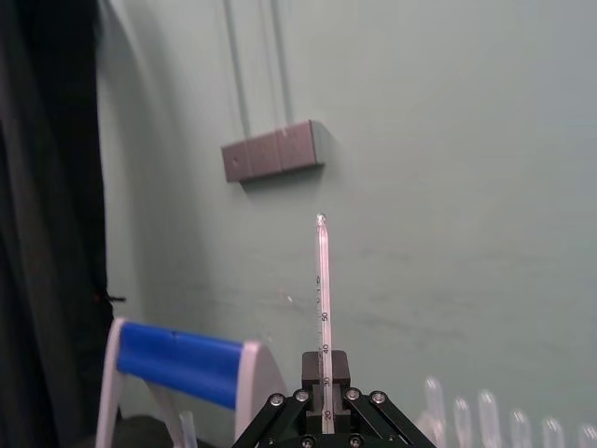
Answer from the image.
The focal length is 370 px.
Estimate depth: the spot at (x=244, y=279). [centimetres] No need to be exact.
94cm
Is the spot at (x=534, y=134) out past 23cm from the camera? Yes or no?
yes
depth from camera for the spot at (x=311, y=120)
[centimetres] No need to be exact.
71cm
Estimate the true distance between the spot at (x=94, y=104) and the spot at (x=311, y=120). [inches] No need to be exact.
32in
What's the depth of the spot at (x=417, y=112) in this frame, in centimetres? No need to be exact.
62cm
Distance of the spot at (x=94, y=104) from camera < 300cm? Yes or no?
yes
